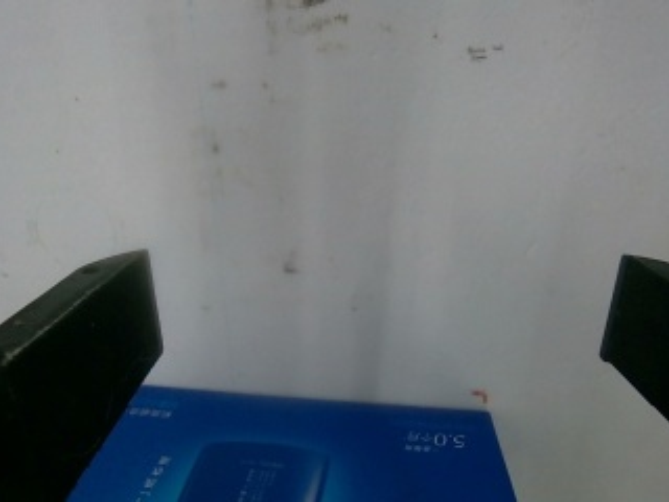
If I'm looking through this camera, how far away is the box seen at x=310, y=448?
Somewhere near 23.9cm.

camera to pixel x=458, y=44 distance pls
21.1cm, roughly.

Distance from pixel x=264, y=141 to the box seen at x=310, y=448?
Roughly 16.3cm in a straight line.

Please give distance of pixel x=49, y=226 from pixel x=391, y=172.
It's about 20.2cm.

